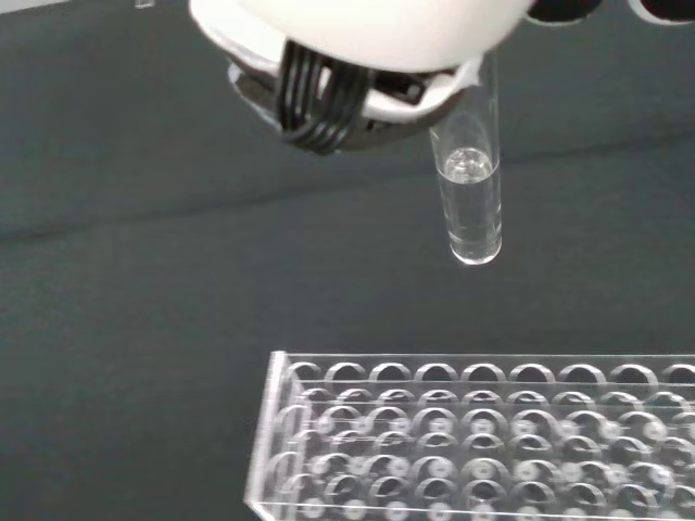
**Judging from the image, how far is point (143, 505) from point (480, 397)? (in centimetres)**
21.1 cm

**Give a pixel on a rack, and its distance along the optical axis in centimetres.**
(478, 435), 38.7 cm

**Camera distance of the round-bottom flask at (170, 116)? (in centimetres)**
Not found

